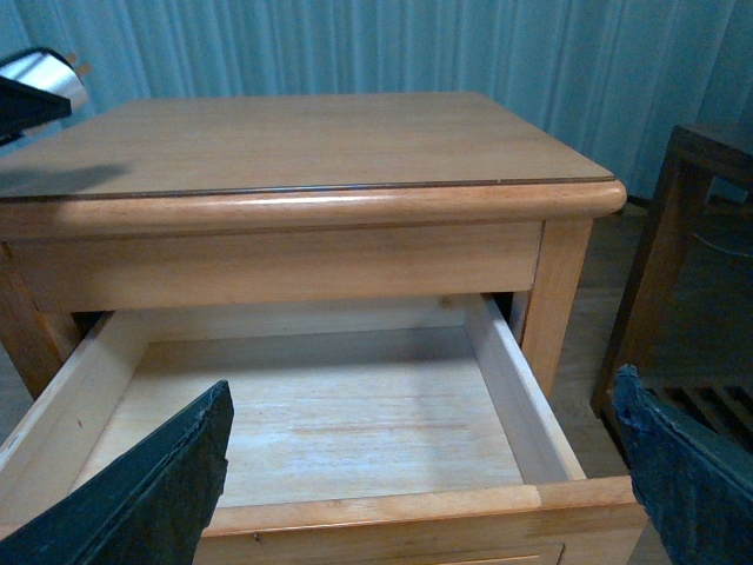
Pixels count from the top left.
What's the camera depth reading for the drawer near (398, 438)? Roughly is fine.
Approximately 38 cm.
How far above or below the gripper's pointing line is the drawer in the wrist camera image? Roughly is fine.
Down: 23 cm.
